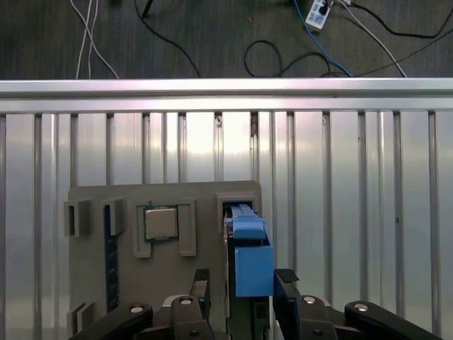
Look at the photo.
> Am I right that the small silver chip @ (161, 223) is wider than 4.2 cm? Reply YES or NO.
NO.
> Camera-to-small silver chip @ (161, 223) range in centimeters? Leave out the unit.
28.9
